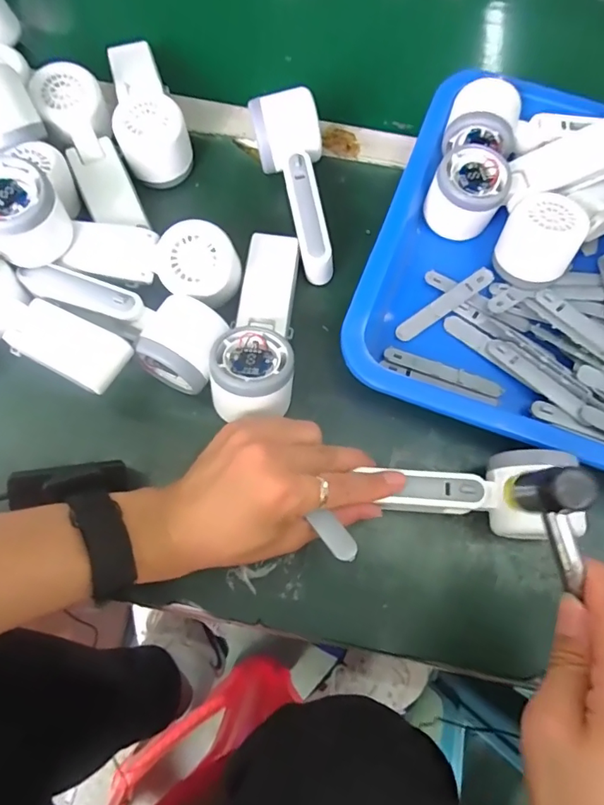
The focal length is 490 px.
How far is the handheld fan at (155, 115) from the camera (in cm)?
43.3
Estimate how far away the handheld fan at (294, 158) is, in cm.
40.5
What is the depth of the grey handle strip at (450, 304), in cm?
40.1
